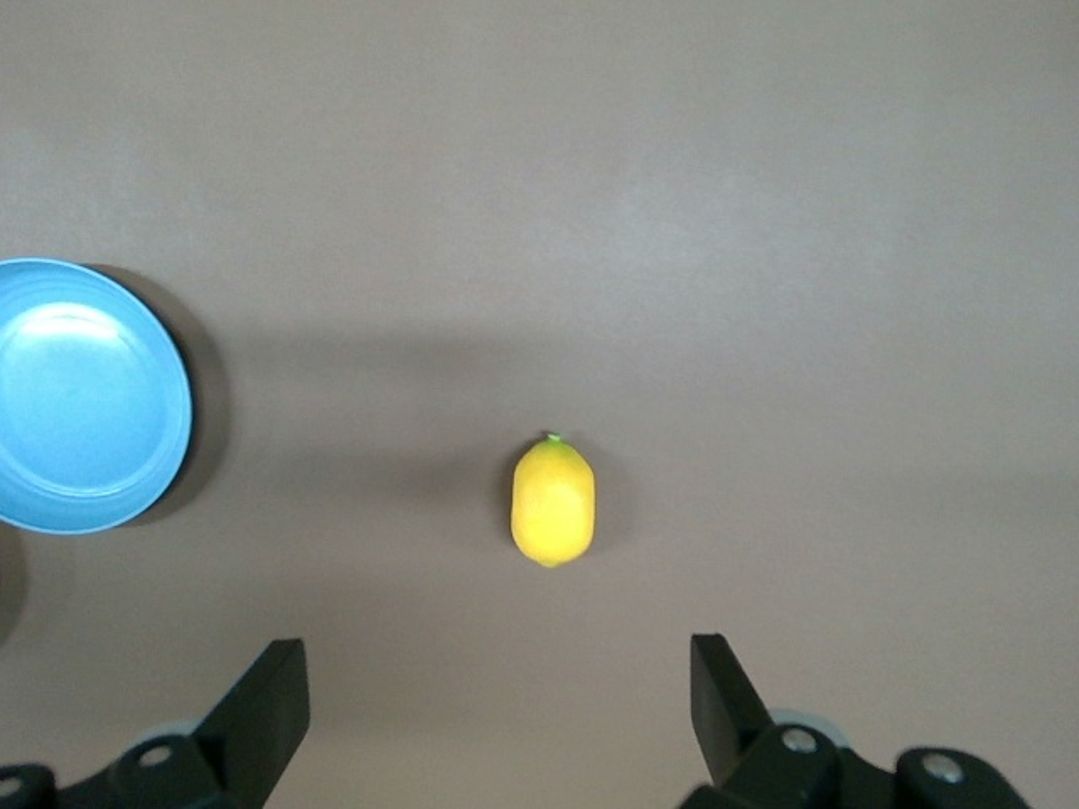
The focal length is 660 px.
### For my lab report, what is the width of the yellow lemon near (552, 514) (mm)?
54 millimeters

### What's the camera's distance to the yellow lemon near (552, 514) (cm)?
42.4 centimeters

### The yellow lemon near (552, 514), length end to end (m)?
0.091 meters

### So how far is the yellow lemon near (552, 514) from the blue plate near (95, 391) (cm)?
34.5 centimeters

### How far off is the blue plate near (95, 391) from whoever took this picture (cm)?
47.1 centimeters

